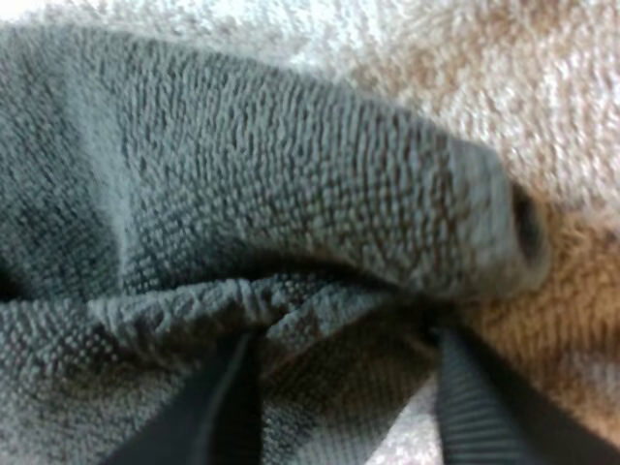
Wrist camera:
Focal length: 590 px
The depth of the towel located at (292, 242) is 5 in.
The distance from the camera to the point at (67, 203) is 6 in.
Of the point at (459, 88) and the point at (343, 264), the more remote from the camera is the point at (459, 88).
The point at (216, 82) lies at roughly 5 in from the camera.
The depth of the point at (328, 156) is 4 in.
The estimated depth of the point at (541, 64) from the camera is 5 in.
